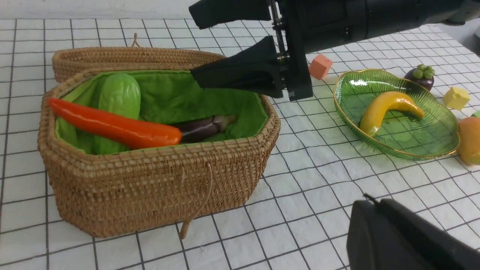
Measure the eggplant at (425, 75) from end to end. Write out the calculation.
Actual span ≈ 5.2 cm
Edge pixels: (412, 69), (434, 80)
Apparent span = √((434 - 412)² + (80 - 69)²) = 25 px
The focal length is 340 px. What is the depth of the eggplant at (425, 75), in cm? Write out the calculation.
Distance = focal length · actual span / apparent span = 340 · 5.2 / 25 = 70.7 cm
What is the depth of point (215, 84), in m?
0.290
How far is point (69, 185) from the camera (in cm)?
35.1
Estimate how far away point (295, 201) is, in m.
0.502
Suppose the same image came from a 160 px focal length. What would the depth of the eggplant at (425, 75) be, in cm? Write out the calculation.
Distance = focal length · actual span / apparent span = 160 · 5.2 / 25 = 33.3 cm
